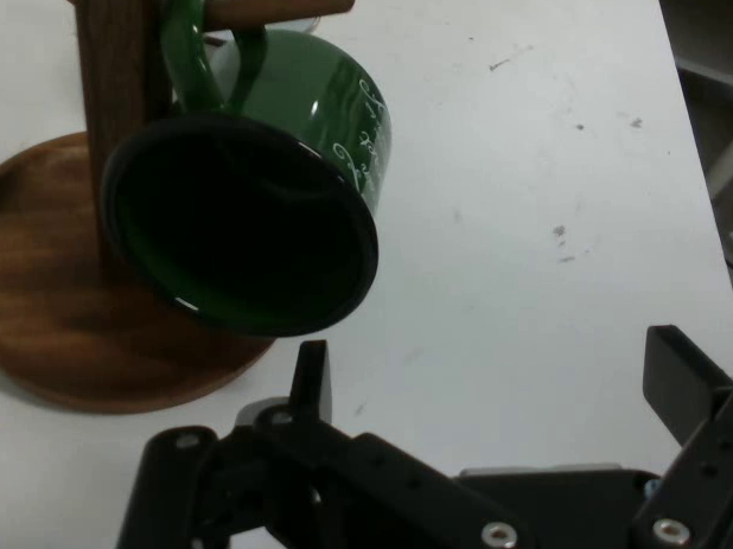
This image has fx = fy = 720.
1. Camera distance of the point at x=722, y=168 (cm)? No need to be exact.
Approx. 150 cm
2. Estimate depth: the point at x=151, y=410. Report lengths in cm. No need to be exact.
Approx. 29 cm
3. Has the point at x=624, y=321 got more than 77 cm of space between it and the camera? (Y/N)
N
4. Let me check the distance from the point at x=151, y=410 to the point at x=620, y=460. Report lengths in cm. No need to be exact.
Approx. 21 cm
